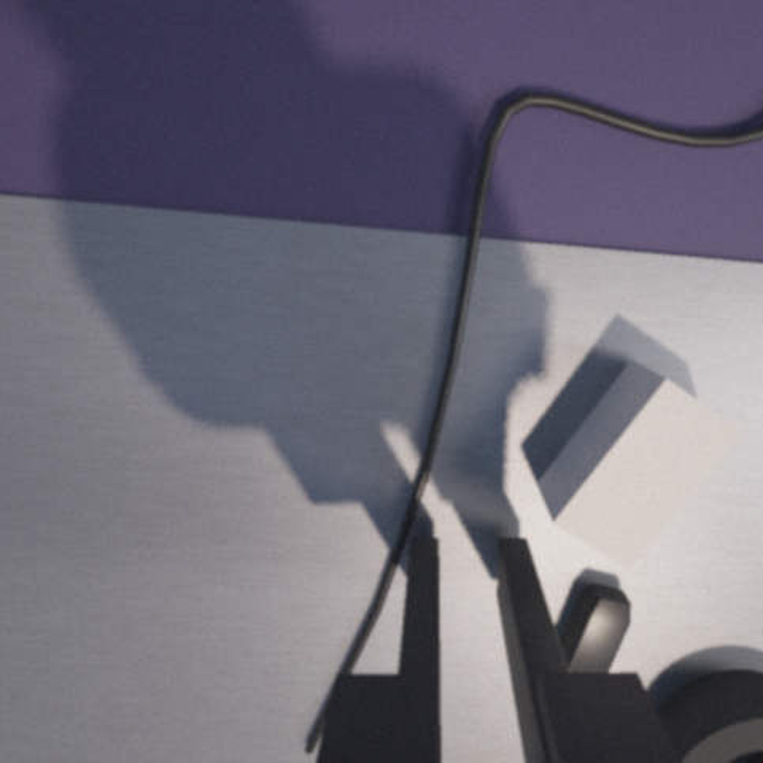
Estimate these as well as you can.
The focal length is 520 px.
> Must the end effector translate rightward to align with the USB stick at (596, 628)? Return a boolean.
True
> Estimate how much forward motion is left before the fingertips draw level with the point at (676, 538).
Approximately 6 millimetres
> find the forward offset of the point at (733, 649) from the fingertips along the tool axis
Approximately 7 millimetres
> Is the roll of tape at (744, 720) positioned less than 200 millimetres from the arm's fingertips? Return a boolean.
True
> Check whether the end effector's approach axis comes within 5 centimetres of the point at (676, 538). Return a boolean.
False
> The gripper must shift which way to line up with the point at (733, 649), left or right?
Right
